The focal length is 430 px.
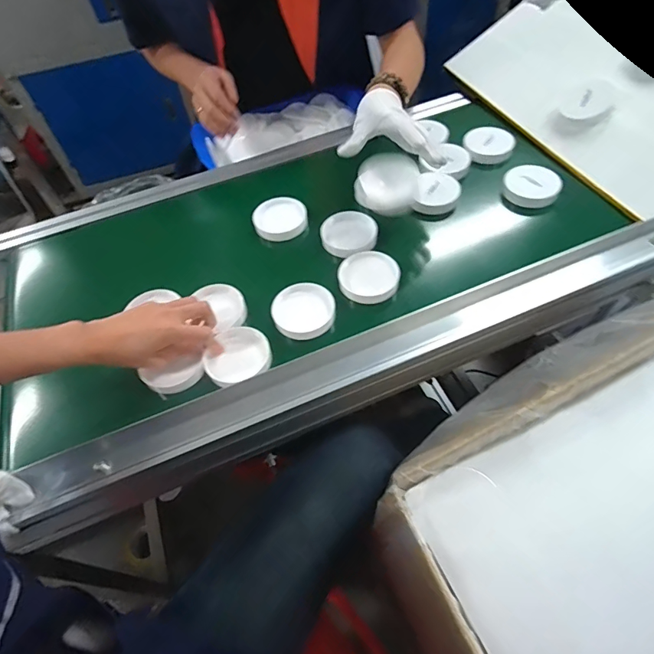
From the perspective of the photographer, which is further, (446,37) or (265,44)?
(446,37)

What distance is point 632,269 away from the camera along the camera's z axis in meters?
0.56

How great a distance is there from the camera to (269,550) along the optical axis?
489mm

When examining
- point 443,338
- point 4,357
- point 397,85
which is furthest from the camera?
point 397,85

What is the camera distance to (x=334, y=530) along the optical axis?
0.50m

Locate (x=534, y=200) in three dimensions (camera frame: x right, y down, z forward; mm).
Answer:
(305, -186, 627)

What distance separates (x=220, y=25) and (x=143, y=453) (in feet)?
2.42

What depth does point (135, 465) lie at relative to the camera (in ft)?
1.48

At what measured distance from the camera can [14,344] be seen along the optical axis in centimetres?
41.9

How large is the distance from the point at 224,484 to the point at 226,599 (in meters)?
0.75

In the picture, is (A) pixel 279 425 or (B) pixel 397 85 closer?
(A) pixel 279 425

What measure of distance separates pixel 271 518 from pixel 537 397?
327 millimetres

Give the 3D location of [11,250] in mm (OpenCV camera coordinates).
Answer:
(-502, -121, 682)

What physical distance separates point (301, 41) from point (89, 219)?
50.8 cm

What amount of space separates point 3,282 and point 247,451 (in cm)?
51.0

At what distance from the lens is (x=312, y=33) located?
31.40 inches

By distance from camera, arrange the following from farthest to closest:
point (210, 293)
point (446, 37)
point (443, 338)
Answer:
point (446, 37)
point (210, 293)
point (443, 338)

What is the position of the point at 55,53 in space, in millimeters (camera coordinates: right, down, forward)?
(-937, -945, 1477)

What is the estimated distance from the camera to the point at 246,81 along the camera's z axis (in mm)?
842

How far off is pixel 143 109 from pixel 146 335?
5.141 ft

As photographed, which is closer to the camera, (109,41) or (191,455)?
(191,455)

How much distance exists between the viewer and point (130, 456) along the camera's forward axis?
17.97 inches

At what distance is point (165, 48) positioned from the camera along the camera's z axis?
86.7 centimetres
